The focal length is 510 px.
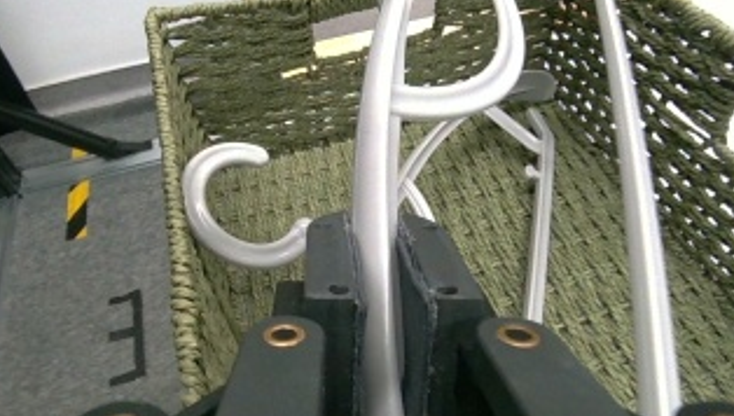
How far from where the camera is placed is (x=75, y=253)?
1.075 metres

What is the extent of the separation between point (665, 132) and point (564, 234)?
0.075 meters

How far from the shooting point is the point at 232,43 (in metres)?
0.297

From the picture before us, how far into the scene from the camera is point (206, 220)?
20.3 centimetres

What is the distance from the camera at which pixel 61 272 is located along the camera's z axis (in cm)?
104.5

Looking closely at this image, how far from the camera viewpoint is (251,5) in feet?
0.942

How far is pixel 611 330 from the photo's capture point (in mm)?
269

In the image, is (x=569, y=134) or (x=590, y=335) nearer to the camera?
(x=590, y=335)

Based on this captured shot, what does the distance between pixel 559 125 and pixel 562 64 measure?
41mm

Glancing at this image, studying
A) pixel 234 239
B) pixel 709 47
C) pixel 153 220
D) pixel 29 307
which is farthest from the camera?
pixel 153 220

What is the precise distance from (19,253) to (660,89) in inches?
48.89

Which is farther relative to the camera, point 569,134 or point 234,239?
point 569,134

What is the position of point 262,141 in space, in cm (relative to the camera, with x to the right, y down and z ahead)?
(-7.2, -4.6, 34.7)

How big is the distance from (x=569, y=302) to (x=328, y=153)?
179 mm

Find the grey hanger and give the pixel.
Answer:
[382,181]

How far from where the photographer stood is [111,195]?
1185 millimetres

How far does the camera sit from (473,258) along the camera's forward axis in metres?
0.299

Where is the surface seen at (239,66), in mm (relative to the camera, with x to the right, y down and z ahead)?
(-78, -87, 308)
